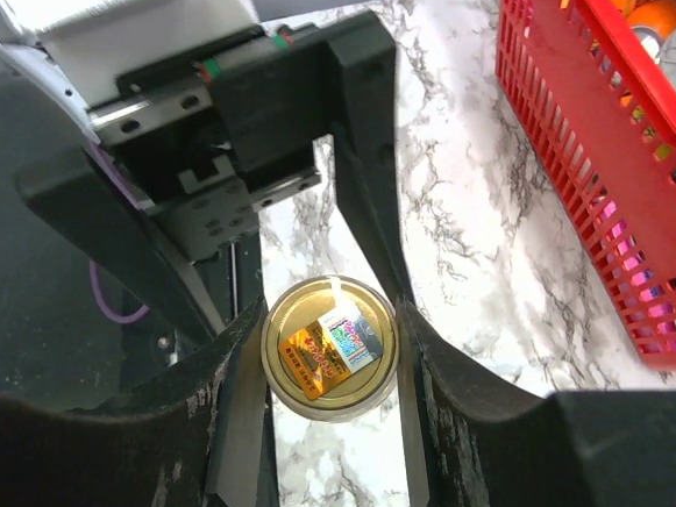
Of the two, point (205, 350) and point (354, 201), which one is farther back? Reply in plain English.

In terms of distance to the camera, between point (205, 350) and point (354, 201) the larger belongs to point (354, 201).

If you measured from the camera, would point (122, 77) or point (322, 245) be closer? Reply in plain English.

Of point (322, 245) and point (122, 77), the one nearer the lens is point (122, 77).

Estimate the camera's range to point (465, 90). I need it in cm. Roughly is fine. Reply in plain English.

Seen from the camera, point (465, 90) lies at a depth of 56 centimeters.

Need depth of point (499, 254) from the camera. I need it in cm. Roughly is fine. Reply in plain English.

Looking through the camera, point (499, 254) is about 48 centimeters away.

